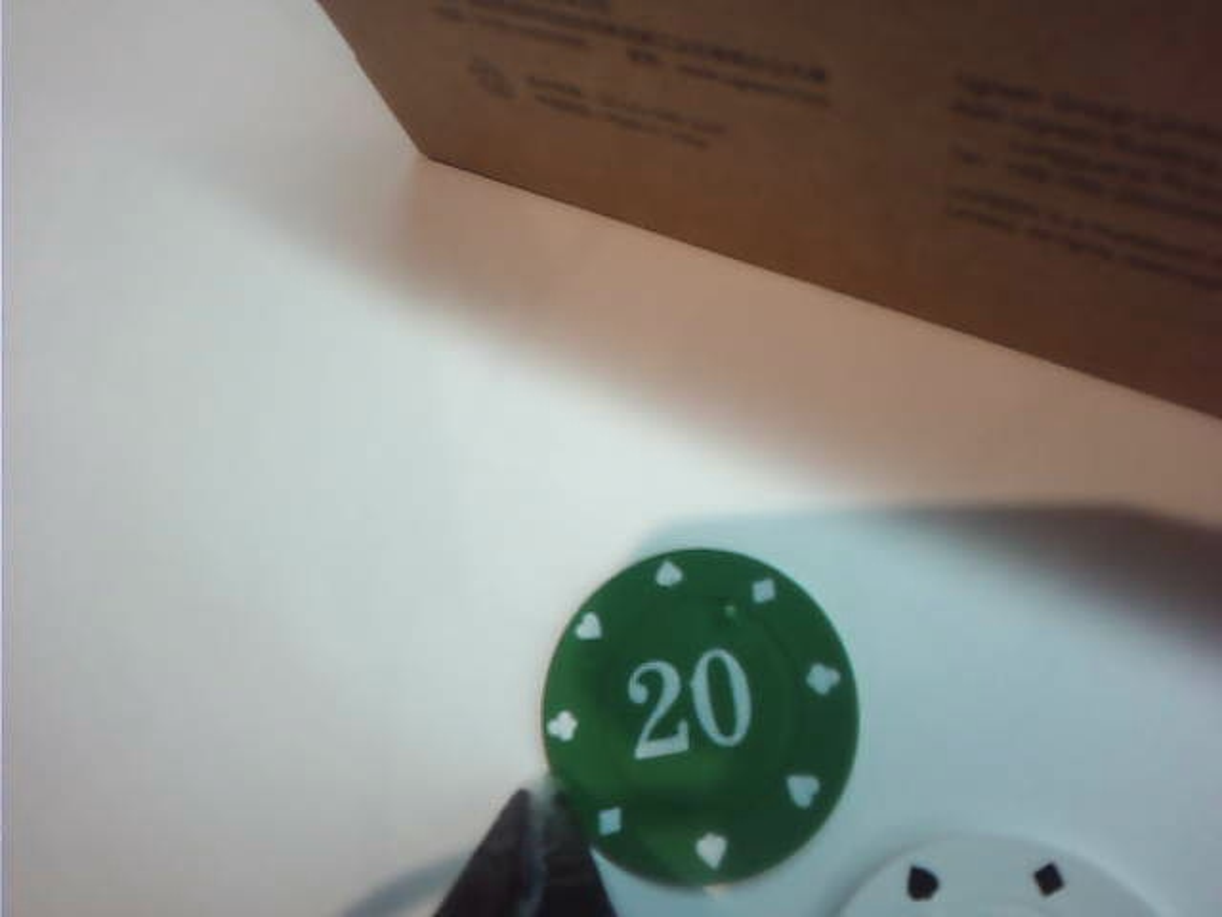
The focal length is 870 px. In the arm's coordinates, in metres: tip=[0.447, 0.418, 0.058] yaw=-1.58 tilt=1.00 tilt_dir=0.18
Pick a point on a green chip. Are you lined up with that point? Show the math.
Green chip: pixel (701, 692)
Going straight down, the gripper lands at: (575, 799)
Error right in the picture ≈ 0.016 m
Error up in the picture ≈ 0.012 m
Picture right, in the arm's axes = (cos(yaw), sin(yaw)) = (cos(-1.58), sin(-1.58)) = (-0.009, -1.000)
Picture up, in the arm's axes = (-sin(yaw), cos(yaw)) = (1.000, -0.009)
Move = error right × picture right + error up × picture up = 0.016 × (-0.009, -1.000) + 0.012 × (1.000, -0.009) = (0.012, -0.016) m
Goal = tip + move = (0.447, 0.418) + (0.012, -0.016) = (0.459, 0.402) m
Distance to move = √(0.012² + (-0.016)²) = 0.02000 m
Lined up (within 0.02 m)? 0.02000 ≥ 0.02, so no
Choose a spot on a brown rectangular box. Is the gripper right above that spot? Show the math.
Brown rectangular box: pixel (995, 170)
Going straight down, the gripper lands at: (575, 799)
Error right in the picture ≈ 0.053 m
Error up in the picture ≈ 0.054 m
Picture right, in the arm's axes = (cos(yaw), sin(yaw)) = (cos(-1.58), sin(-1.58)) = (-0.009, -1.000)
Picture up, in the arm's axes = (-sin(yaw), cos(yaw)) = (1.000, -0.009)
Move = error right × picture right + error up × picture up = 0.053 × (-0.009, -1.000) + 0.054 × (1.000, -0.009) = (0.054, -0.053) m
Goal = tip + move = (0.447, 0.418) + (0.054, -0.053) = (0.501, 0.365) m
Distance to move = √(0.054² + (-0.053)²) = 0.076 m
Lined up (within 0.02 m)? 0.076 ≥ 0.02, so no
